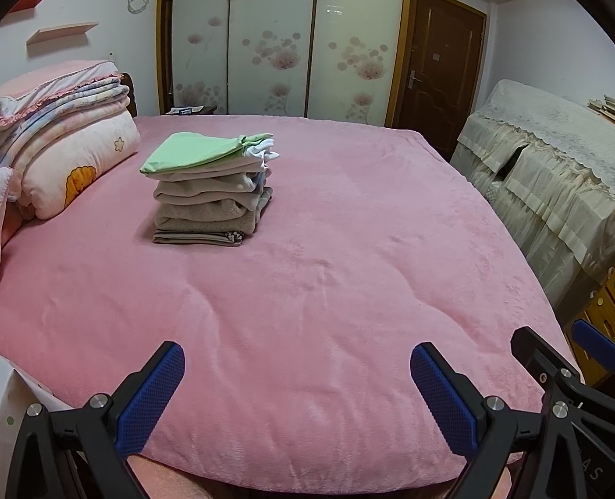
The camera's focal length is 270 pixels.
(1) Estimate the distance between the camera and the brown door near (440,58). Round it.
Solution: 1.99 m.
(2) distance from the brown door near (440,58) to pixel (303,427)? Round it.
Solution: 3.10 m.
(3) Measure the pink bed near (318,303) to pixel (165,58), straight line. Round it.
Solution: 2.59 m.
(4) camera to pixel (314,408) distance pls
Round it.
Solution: 0.27 m.
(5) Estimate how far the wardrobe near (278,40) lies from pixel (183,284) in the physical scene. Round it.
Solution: 2.14 m.
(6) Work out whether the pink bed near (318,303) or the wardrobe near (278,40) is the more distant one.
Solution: The wardrobe.
